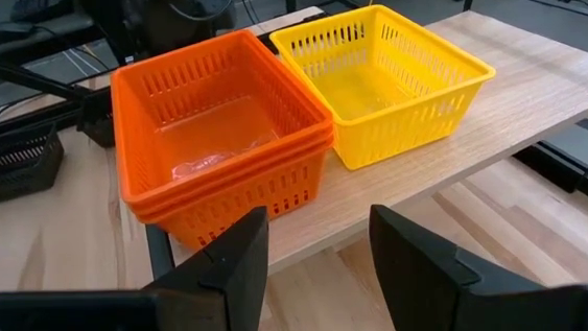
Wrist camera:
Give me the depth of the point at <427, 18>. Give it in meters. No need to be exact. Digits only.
2.81

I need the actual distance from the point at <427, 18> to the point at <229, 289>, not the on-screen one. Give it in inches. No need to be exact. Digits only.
127

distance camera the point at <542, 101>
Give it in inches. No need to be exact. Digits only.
11

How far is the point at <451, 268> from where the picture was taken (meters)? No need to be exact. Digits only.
0.07

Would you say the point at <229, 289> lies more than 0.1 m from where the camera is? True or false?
False

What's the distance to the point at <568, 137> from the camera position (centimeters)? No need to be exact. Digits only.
40

